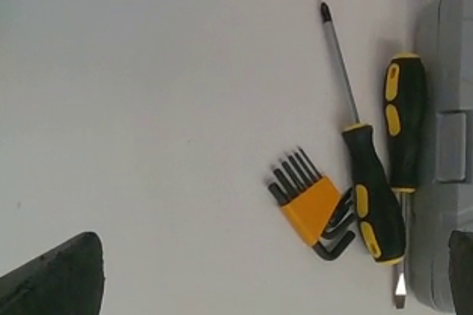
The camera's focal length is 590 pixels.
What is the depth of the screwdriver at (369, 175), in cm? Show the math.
Physical span ~ 13.6 cm
Edge pixels: (338, 39), (390, 263)
Span in pixels = sqrt((390 - 338)**2 + (263 - 39)**2) = 230 px
Distance from the camera = focal length * physical span / span in pixels = 590 * 13.6 / 230 = 34.9 cm
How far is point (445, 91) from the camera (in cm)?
35.3
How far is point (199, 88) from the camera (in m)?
0.302
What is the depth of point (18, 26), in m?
0.257
